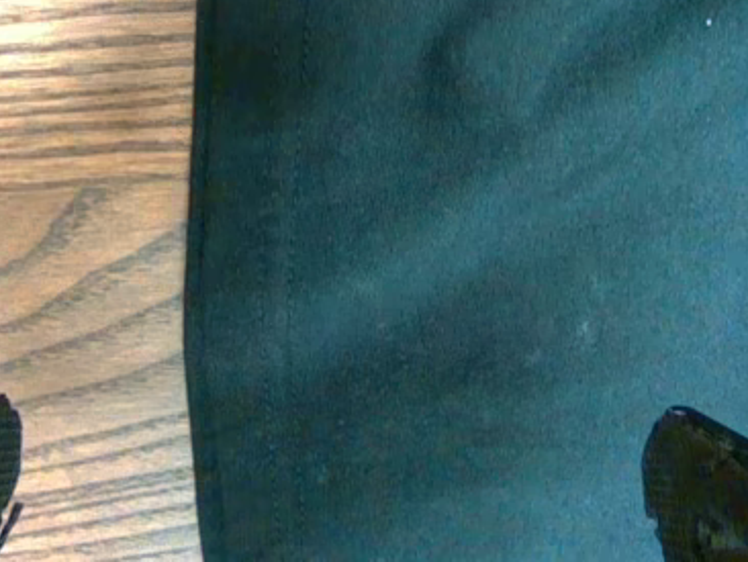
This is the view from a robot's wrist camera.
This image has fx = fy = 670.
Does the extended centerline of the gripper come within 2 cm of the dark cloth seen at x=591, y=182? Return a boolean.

False

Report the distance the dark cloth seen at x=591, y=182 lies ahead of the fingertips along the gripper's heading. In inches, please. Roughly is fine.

2 in.

